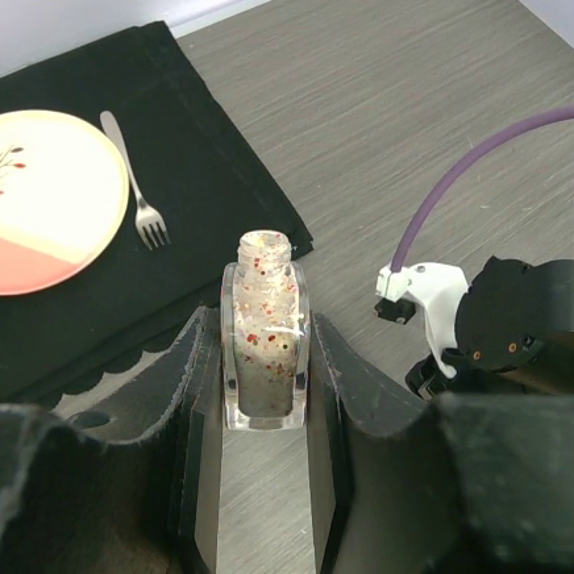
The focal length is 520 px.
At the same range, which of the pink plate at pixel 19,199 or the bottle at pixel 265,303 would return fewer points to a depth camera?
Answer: the bottle
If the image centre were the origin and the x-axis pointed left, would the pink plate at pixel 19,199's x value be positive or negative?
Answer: positive
